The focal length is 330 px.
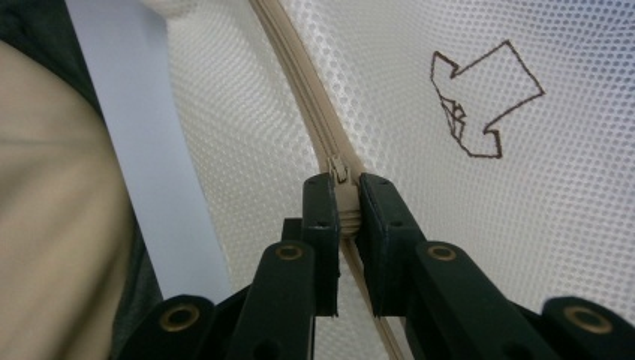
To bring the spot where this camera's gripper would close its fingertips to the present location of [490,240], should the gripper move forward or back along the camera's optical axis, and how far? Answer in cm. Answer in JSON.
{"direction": "forward", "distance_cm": 3.3}

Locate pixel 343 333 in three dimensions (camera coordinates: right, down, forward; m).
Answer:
(0.008, 0.047, 0.099)

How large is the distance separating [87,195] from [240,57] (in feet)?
0.53

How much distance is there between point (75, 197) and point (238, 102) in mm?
161

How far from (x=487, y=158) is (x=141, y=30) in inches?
7.90

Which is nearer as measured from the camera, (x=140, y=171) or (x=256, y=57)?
(x=256, y=57)

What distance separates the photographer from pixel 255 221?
0.12m

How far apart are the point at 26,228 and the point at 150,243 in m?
0.10

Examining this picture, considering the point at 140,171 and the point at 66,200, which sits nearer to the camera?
the point at 140,171

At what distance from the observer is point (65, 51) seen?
0.831ft

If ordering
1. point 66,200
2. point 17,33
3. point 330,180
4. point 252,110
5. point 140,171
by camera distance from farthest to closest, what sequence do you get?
point 17,33, point 66,200, point 140,171, point 252,110, point 330,180

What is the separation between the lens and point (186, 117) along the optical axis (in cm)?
14.3

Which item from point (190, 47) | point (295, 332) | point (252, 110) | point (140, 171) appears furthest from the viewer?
point (140, 171)

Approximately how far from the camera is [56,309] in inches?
7.59

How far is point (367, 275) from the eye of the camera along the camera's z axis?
8.6 centimetres

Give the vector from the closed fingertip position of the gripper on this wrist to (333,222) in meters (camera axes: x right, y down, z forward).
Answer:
(-0.005, 0.003, -0.036)

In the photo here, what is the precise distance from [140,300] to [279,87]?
18.6 centimetres

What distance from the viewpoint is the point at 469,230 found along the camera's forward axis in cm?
14.2

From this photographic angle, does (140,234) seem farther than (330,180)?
Yes

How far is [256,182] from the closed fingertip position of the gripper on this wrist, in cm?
3.1

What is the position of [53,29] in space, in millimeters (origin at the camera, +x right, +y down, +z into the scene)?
(-209, -119, 256)

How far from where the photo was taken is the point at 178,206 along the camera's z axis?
169mm

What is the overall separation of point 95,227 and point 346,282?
7.57 inches

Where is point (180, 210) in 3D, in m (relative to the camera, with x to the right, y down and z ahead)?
(-0.071, 0.016, 0.168)

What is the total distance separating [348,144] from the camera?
0.10 meters

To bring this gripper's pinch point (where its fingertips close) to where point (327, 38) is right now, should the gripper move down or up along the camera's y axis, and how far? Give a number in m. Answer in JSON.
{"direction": "up", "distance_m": 0.054}

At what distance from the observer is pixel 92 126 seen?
0.777 feet
